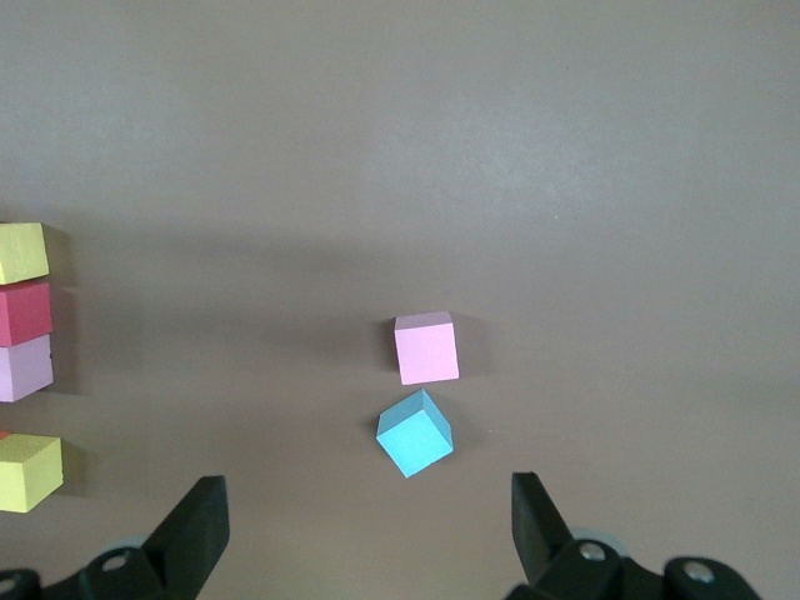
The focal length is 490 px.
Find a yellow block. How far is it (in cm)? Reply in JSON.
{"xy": [23, 259], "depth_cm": 51.3}
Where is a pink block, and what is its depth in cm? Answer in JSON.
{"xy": [423, 336], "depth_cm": 48.9}
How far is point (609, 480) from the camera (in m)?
0.584
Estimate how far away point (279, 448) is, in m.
0.588
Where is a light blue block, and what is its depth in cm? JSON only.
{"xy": [415, 436], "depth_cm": 51.7}
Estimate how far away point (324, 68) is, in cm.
49.6
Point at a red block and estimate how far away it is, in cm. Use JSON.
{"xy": [26, 318], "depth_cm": 52.4}
